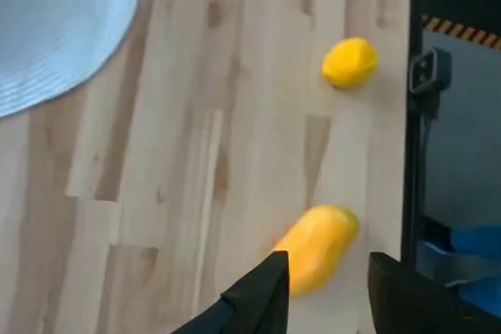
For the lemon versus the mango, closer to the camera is the mango.
